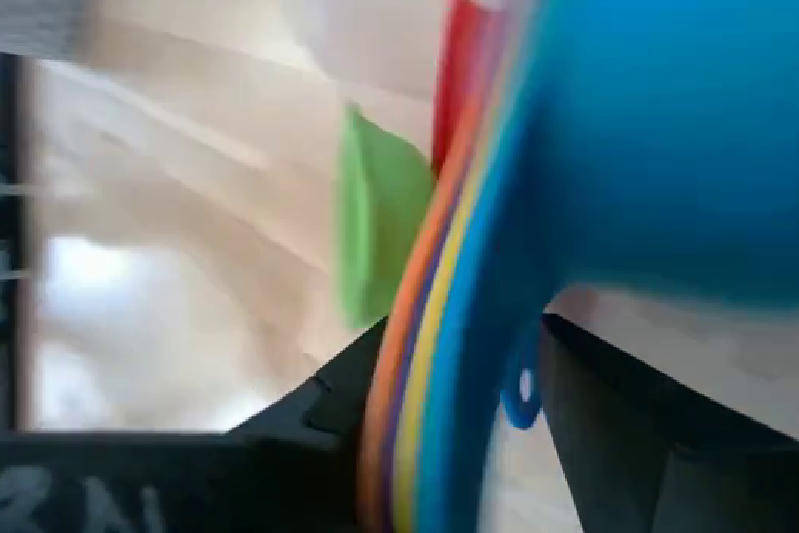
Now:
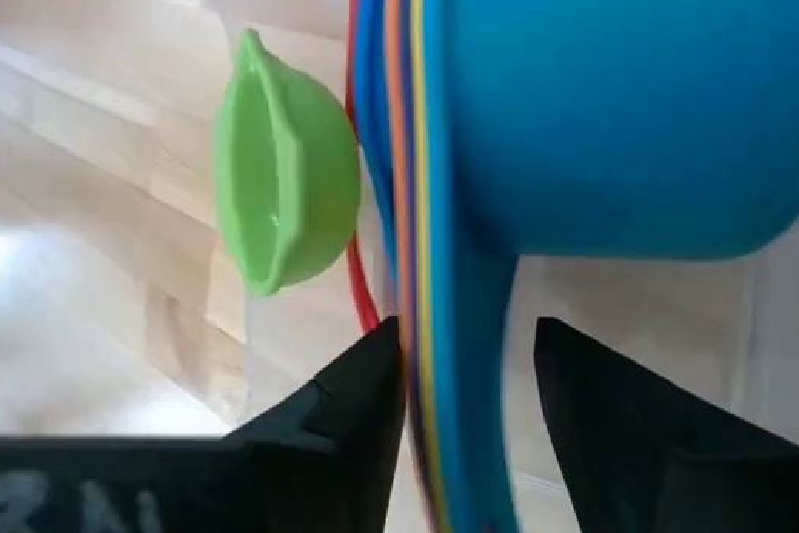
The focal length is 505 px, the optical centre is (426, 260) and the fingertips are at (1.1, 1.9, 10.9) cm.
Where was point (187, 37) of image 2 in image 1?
[304, 98]
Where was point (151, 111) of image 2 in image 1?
[264, 157]
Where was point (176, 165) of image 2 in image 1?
[283, 205]
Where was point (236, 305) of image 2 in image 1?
[334, 338]
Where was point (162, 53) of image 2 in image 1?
[279, 109]
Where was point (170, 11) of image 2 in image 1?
[290, 75]
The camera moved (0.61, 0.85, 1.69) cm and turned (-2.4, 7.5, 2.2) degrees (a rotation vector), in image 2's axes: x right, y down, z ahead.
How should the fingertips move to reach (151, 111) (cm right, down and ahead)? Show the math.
Match in image 1: (264, 157)
Lens distortion: small
Corrected for the turn = (264, 157) rotated by (2.4, -7.5, -2.2) degrees = (181, 137)
Parallax in x = 181 − 151 = 30 px
Pixels from centre = 181 − 426 = -245 px
Depth = (focal length × move right − pixels from centre × move ahead) / parallax = (505 × 0.61 − (-245) × 1.69) / 30 = (308.05 − (-414.05)) / 30 = 722.1 / 30 = 24.1 cm
Right of the camera = (x − centre x) × depth / focal length = (151 − 426) × 24.1 / 505 = -13.1 cm
Down from the camera = (y − centre y) × depth / focal length = (111 − 260) × 24.1 / 505 = -7.1 cm
Offset = (right, down, depth) − fingertips = (-13.1, -7.1, 24.1) − (1.1, 1.9, 10.9) = (-14.2, -9.0, 13.2) cm
If I closed now, would that point be between the fingertips? no
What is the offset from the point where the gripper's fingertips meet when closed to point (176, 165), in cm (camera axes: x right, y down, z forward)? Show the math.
Match in image 1: (283, 205)
Lens distortion: small
Corrected for the turn = (283, 205) rotated by (2.4, -7.5, -2.2) degrees = (205, 187)
Parallax in x = 205 − 176 = 29 px
Pixels from centre = 205 − 426 = -221 px
Depth = (focal length × move right − pixels from centre × move ahead) / parallax = (505 × 0.61 − (-221) × 1.69) / 29 = (308.05 − (-373.49)) / 29 = 681.54 / 29 = 23.5 cm
Right of the camera = (x − centre x) × depth / focal length = (176 − 426) × 23.5 / 505 = -11.6 cm
Down from the camera = (y − centre y) × depth / focal length = (165 − 260) × 23.5 / 505 = -4.4 cm
Offset = (right, down, depth) − fingertips = (-11.6, -4.4, 23.5) − (1.1, 1.9, 10.9) = (-12.7, -6.3, 12.6) cm
If I closed now, would that point be between the fingertips? no
